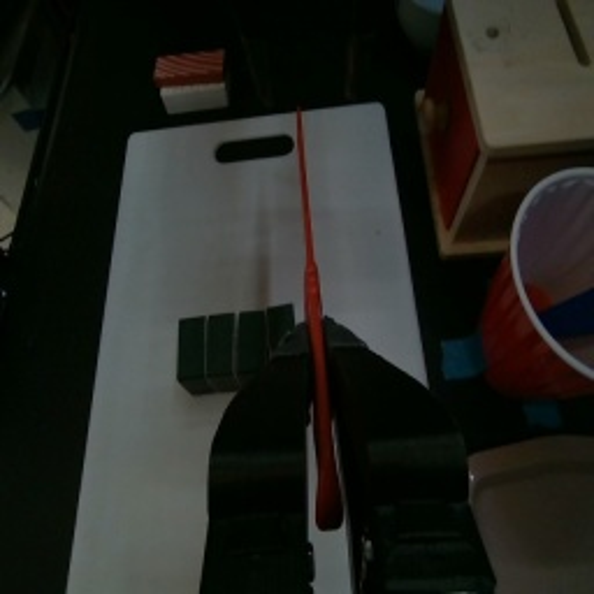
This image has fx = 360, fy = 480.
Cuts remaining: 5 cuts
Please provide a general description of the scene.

A black gripper holds a thin red utensil above a pale cutting board on which a dark green segmented object rests. The board lies on a dark surface. Around it are a small red and white item, a wooden box, and a red container with a white rim.

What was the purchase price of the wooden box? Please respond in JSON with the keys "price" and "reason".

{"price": null, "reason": "The price of the wooden box cannot be determined from the photo."}

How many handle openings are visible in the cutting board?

One opening.

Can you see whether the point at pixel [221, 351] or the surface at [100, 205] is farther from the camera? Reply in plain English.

Looks like the surface at [100, 205].

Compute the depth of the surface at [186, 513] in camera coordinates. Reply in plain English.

Roughly 272 mm.

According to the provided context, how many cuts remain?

There are 5 cuts remaining.

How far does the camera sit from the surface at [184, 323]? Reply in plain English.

That's 284 mm.

